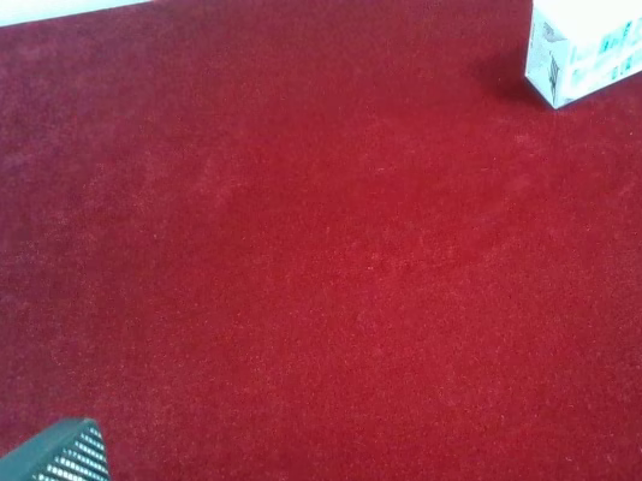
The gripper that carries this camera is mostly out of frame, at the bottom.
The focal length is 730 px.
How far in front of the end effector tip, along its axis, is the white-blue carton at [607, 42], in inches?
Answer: 16.1 in
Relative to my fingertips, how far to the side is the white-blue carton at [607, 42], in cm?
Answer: right by 14.5 cm
